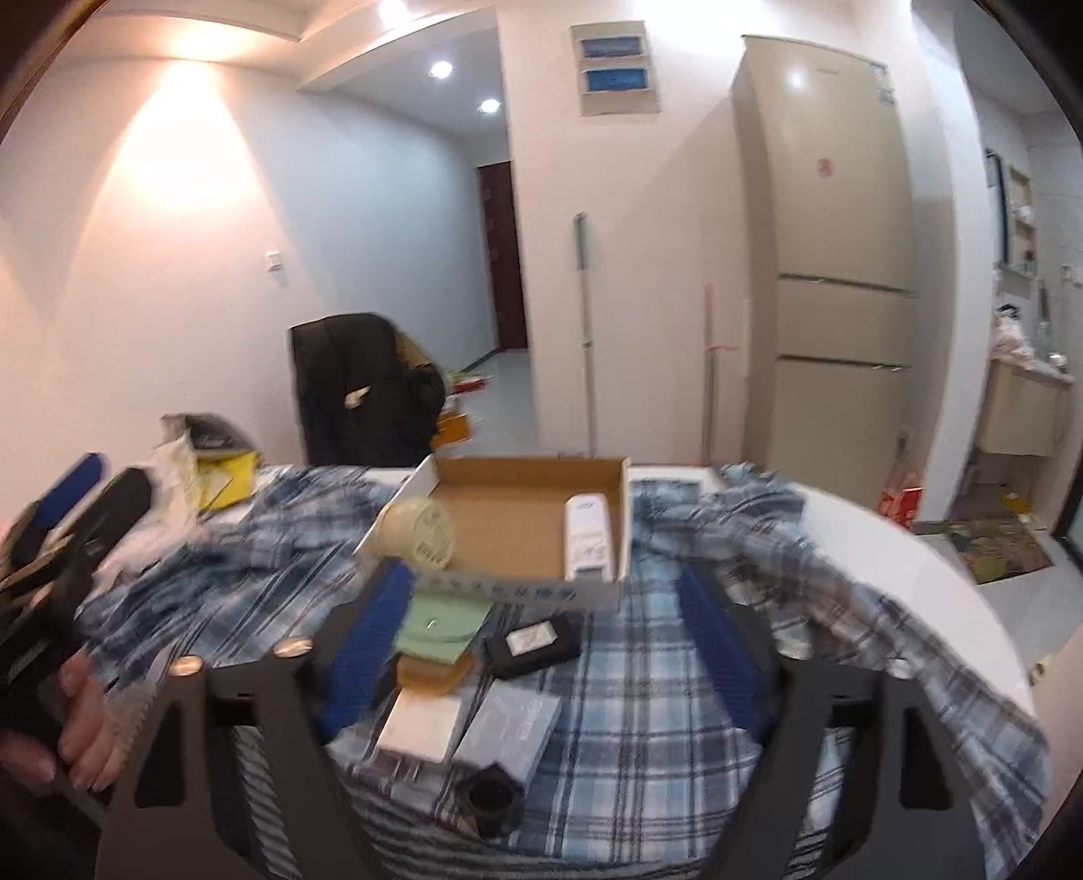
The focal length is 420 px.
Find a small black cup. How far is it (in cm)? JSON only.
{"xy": [491, 799], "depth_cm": 16.0}
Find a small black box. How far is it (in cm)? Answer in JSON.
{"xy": [535, 640], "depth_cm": 28.1}
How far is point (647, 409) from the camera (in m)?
1.77
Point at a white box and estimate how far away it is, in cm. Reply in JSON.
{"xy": [420, 728], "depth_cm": 21.1}
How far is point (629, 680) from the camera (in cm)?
25.7
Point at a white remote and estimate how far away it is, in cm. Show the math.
Pixel: (589, 535)
Opposite edges: (564, 537), (611, 537)
Apparent size = 611 − 564 = 47 px
Actual size ≈ 4.4 cm
Depth = focal length × actual size ÷ apparent size = 420 × 4.4 ÷ 47 = 39.3 cm
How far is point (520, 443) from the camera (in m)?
2.41
